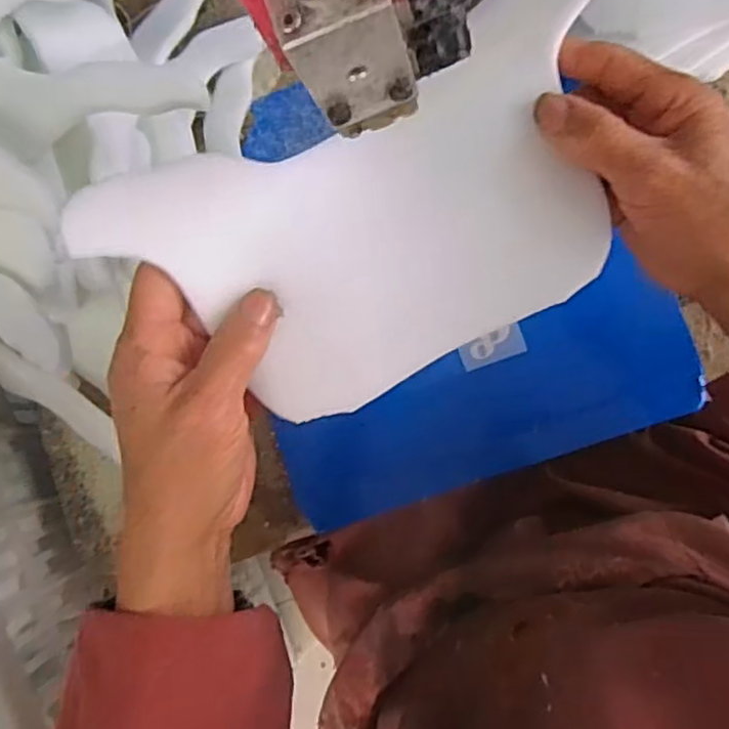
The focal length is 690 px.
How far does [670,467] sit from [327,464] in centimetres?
27.2

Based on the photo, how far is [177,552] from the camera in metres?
0.294

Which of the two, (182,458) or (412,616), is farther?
(412,616)

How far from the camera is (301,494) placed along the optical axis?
1.674 ft

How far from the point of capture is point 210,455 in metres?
0.291

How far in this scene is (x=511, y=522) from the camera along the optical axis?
57.4cm

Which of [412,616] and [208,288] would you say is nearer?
[208,288]

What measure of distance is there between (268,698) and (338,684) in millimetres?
268

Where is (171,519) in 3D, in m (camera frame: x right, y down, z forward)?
(-0.079, 0.064, 0.289)

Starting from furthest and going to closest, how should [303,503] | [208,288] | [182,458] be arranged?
[303,503], [208,288], [182,458]

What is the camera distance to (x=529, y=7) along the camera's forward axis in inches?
12.27

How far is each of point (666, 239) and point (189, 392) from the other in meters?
0.218

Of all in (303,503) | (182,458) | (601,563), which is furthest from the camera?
(303,503)

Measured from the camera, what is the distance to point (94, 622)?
11.97 inches

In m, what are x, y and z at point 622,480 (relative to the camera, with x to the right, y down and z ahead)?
(0.213, 0.096, 0.564)

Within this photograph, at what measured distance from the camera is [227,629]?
313mm

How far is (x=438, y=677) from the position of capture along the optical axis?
46.8 centimetres

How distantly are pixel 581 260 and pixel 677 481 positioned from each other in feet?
0.982

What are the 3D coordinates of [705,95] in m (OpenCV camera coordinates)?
(0.149, -0.117, 0.296)

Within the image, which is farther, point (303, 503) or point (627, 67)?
point (303, 503)

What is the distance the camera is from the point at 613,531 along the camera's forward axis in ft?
1.650

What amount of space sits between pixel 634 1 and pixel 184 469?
0.414m

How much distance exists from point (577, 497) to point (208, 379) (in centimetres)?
39.4
